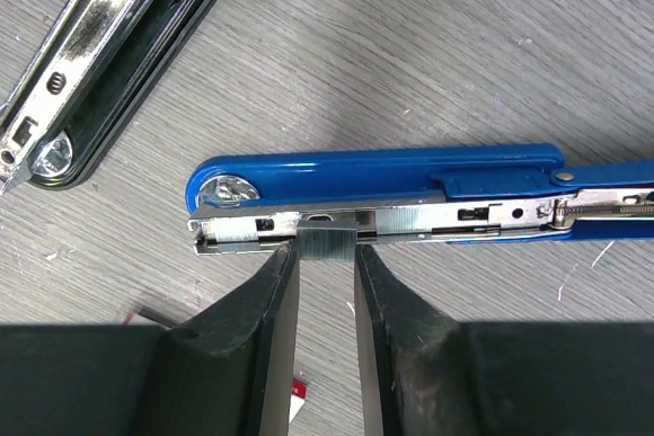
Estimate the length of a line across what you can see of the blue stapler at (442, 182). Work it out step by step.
Physical size ≈ 3.8 cm
Endpoints: (441, 147), (445, 241)
Size in the image = √((445 - 441)² + (241 - 147)²) = 94 px
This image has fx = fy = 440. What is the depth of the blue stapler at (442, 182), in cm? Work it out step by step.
Distance from the camera = focal length · physical size / size in the image = 440 · 3.8 / 94 = 17.8 cm
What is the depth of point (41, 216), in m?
0.207
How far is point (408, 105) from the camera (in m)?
0.171
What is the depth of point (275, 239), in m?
0.168
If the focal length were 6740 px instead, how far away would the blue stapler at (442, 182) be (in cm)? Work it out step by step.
Distance from the camera = focal length · physical size / size in the image = 6740 · 3.8 / 94 = 272.5 cm
